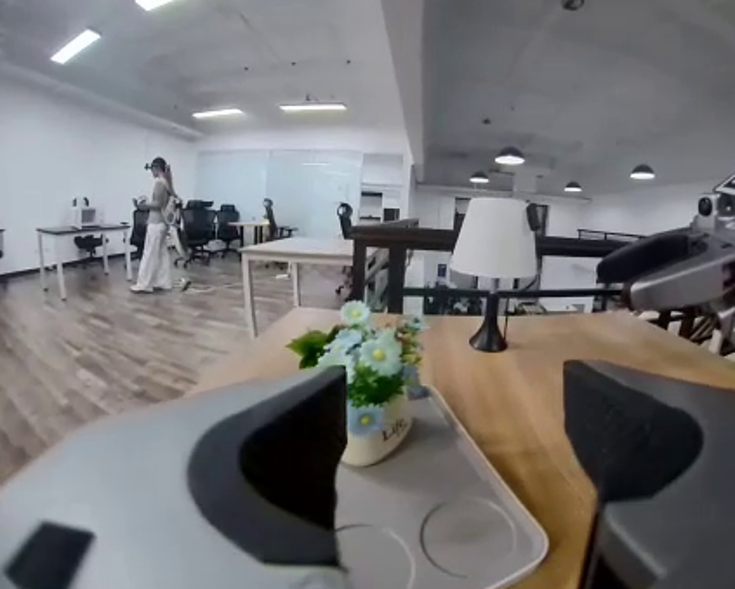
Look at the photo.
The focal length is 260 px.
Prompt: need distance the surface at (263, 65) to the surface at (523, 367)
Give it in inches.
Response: 212.4 in

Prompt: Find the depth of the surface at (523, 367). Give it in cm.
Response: 50.7 cm

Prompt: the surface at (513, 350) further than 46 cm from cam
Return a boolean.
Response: True

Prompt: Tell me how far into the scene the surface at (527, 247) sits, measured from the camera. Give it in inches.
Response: 18.7 in

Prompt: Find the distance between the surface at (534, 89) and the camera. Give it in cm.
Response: 279.6 cm

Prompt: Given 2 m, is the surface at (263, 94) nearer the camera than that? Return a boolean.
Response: False

